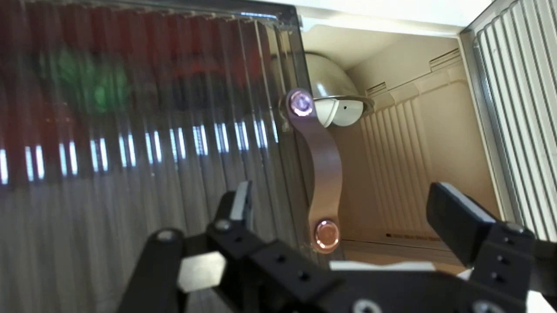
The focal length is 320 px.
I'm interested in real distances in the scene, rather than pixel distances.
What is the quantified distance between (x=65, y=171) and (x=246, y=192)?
0.262 feet

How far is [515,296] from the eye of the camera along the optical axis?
7.8 centimetres

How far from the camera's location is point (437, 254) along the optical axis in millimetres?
407

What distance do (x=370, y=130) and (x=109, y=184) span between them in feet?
1.319

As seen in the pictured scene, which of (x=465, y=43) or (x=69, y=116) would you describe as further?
(x=465, y=43)

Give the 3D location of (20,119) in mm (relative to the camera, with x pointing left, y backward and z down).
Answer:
(110, -136, -16)

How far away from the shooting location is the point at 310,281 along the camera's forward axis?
0.084m

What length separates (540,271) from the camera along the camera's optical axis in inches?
4.47

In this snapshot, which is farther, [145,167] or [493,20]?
[493,20]

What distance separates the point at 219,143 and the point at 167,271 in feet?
0.306

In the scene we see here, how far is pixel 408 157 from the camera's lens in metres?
0.428

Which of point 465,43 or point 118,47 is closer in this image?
point 118,47

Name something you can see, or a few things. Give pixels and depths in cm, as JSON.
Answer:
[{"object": "metal bowl", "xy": [332, 81], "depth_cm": 37.3}]

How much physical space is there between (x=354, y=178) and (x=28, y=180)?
0.453 meters

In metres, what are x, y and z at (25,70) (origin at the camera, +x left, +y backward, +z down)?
(0.110, -0.139, -0.038)

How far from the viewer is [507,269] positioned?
88mm

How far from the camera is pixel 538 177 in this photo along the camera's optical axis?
28.1 cm

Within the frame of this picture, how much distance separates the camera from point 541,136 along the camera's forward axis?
0.884ft
